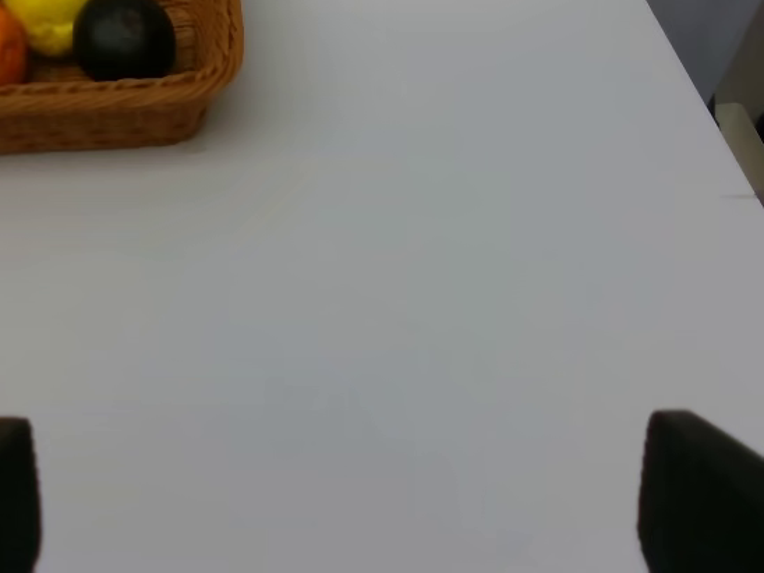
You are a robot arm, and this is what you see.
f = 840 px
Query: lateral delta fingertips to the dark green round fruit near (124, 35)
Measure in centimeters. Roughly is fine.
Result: 12 cm left, roughly.
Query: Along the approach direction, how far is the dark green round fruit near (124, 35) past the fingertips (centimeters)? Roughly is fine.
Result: Looks like 42 cm.
